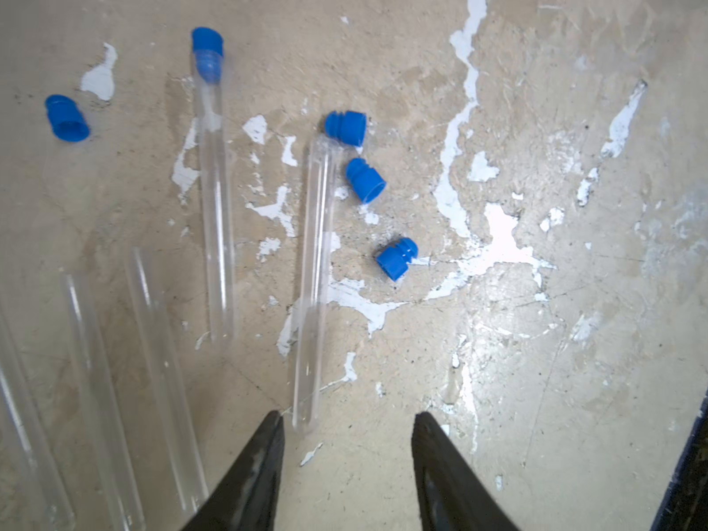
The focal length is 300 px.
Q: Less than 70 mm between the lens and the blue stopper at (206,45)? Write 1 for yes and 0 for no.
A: 0
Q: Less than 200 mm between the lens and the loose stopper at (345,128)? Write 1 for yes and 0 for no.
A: 1
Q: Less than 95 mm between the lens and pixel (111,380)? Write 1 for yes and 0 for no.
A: 0
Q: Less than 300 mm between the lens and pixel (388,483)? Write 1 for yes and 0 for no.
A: 1
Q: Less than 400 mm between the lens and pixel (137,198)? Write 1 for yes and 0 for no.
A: 1
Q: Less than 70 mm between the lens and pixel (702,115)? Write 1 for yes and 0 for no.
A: 0
